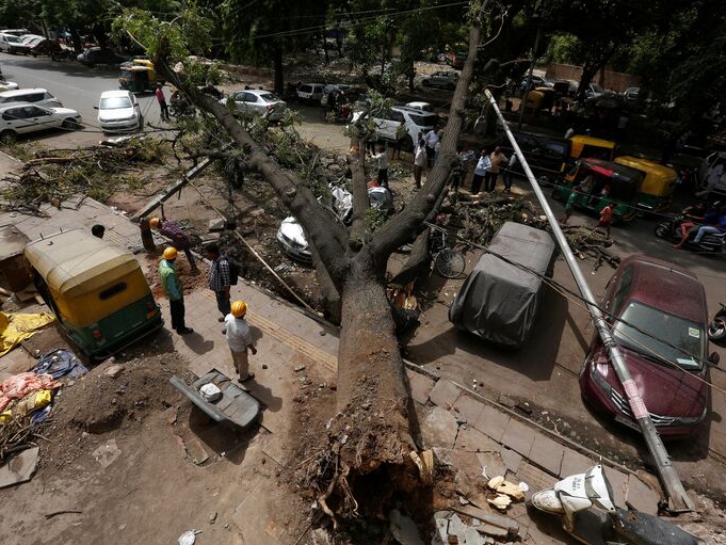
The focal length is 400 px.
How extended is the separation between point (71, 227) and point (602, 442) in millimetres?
13565

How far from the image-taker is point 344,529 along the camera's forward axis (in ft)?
15.3

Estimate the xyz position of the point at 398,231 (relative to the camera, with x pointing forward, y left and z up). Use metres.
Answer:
(7.56, -0.67, 0.78)

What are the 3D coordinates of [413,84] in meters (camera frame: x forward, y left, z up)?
(31.10, -3.96, 14.79)

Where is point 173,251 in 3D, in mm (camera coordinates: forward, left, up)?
(7065, 3376, 382)

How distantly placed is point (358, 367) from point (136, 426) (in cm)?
353

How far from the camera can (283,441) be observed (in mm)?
5843

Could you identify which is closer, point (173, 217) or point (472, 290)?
point (472, 290)

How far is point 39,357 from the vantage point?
23.2 feet

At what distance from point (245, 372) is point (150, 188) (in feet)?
33.3

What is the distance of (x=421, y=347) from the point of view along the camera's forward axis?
8.26 meters

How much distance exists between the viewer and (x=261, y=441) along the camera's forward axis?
5.84m

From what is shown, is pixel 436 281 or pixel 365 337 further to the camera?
pixel 436 281

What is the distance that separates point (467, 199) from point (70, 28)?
3695 cm

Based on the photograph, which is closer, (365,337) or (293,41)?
(365,337)

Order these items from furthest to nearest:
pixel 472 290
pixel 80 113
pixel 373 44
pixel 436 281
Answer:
pixel 373 44 → pixel 80 113 → pixel 436 281 → pixel 472 290

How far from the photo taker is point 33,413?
232 inches

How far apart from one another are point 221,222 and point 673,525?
1114 centimetres

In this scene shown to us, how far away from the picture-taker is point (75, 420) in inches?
228

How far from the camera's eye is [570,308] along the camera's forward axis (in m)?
9.56

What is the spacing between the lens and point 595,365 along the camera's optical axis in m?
7.01

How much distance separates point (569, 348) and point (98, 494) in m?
8.66

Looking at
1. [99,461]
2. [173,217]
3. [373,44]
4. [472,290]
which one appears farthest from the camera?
[373,44]
